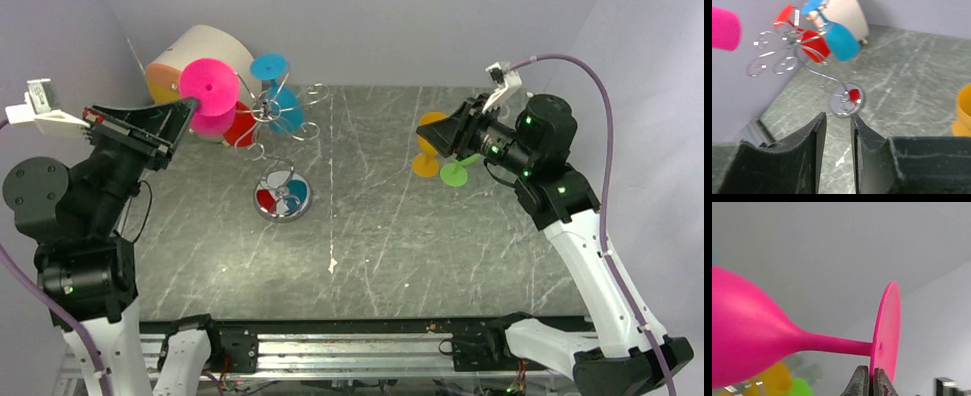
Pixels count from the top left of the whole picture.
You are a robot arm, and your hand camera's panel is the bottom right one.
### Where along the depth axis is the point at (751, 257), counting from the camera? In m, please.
0.817 meters from the camera.

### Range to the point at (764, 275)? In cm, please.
87.7 centimeters or so.

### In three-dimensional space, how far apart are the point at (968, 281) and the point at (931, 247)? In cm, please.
~18.8 centimeters

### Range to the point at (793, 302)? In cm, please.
Somewhere near 99.8 centimeters.

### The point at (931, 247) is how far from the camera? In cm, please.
Looks like 92.5 centimeters.

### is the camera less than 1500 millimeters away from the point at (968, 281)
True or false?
True.

